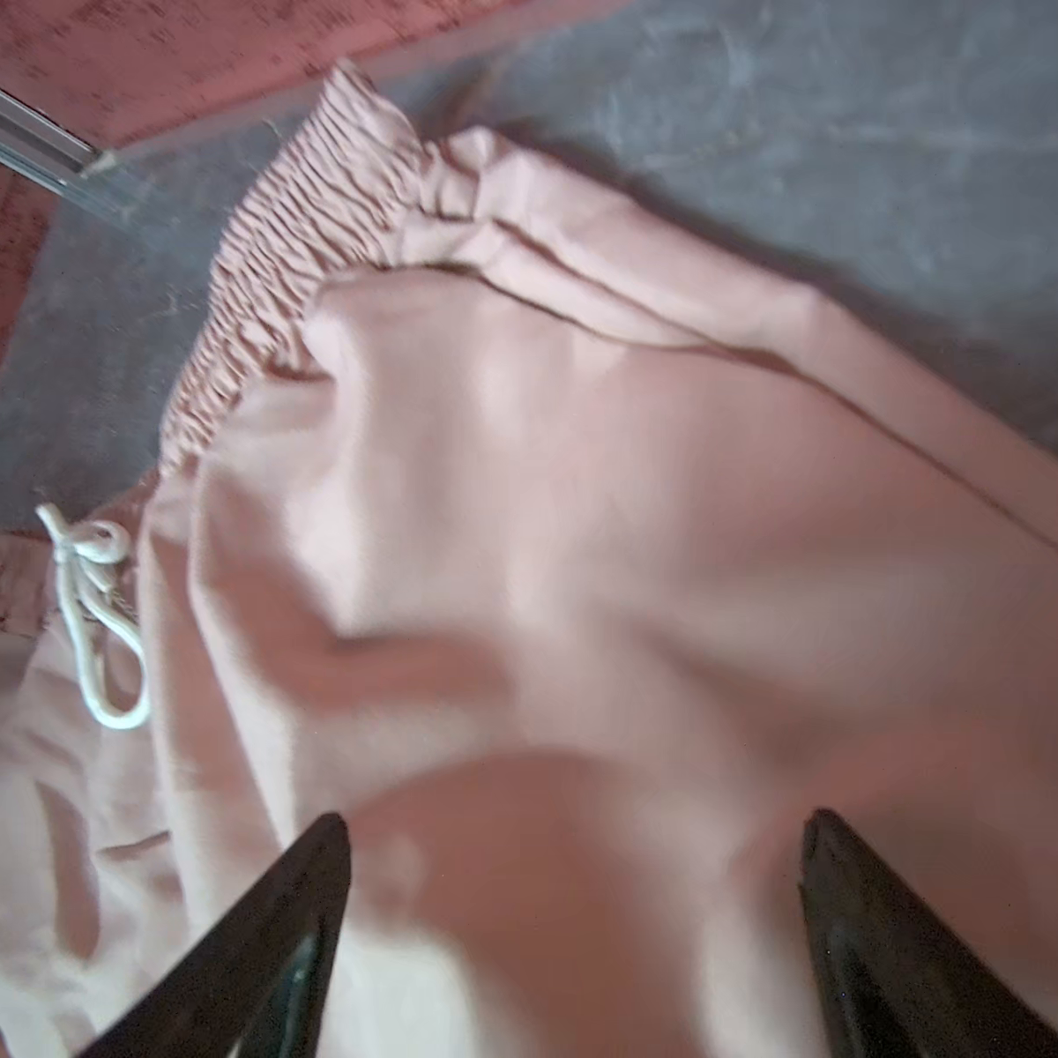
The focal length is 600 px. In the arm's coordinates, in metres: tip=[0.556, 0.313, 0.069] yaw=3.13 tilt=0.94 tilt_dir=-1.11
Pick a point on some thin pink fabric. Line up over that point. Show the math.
Thin pink fabric: pixel (603, 575)
Where the gripper would land: (632, 830)
Gap right in the image ~ -0.004 m
Gap up in the image ~ 0.048 m
Image right, in the arm's axes = (cos(yaw), sin(yaw)) = (cos(3.13), sin(3.13)) = (-1.000, 0.012)
Image up, in the arm's axes = (-sin(yaw), cos(yaw)) = (-0.012, -1.000)
Move = gap right * image right + gap up * image up = -0.004 * (-1.000, 0.012) + 0.048 * (-0.012, -1.000) = (0.003, -0.048) m
Goal = tip + move = (0.556, 0.313) + (0.003, -0.048) = (0.559, 0.265) m
Distance to move = sqrt(0.003**2 + (-0.048)**2) = 0.048 m
Already lined up (within 0.02 m)? 0.048 >= 0.02, so no
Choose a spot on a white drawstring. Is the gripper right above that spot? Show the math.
White drawstring: pixel (92, 545)
Where the gripper would land: (632, 830)
Gap right in the image ~ -0.197 m
Gap up in the image ~ 0.079 m
Image right, in the arm's axes = (cos(yaw), sin(yaw)) = (cos(3.13), sin(3.13)) = (-1.000, 0.012)
Image up, in the arm's axes = (-sin(yaw), cos(yaw)) = (-0.012, -1.000)
Move = gap right * image right + gap up * image up = -0.197 * (-1.000, 0.012) + 0.079 * (-0.012, -1.000) = (0.196, -0.081) m
Goal = tip + move = (0.556, 0.313) + (0.196, -0.081) = (0.752, 0.232) m
Distance to move = sqrt(0.196**2 + (-0.081)**2) = 0.212 m
Lined up (within 0.02 m)? 0.212 >= 0.02, so no
